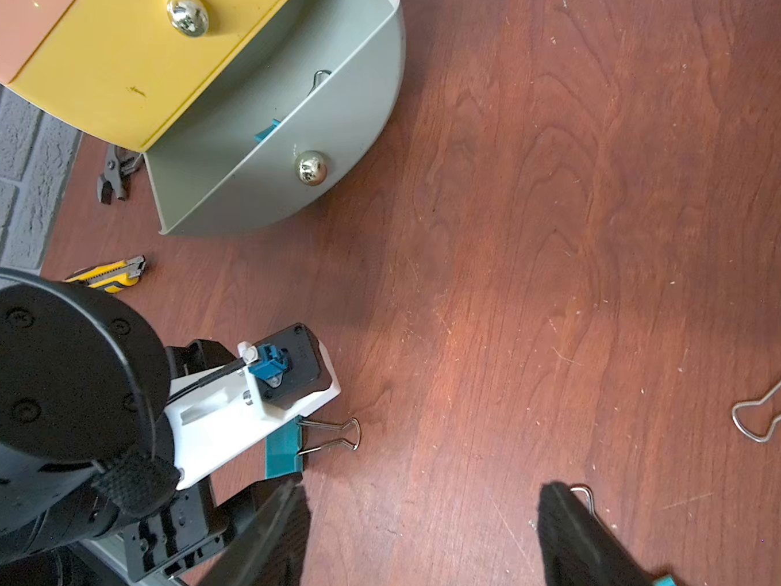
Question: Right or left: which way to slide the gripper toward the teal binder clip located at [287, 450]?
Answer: Left.

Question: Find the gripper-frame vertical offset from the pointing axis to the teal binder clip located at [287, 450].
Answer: Down by 6.1in.

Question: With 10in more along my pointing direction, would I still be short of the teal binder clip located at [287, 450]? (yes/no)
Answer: No.

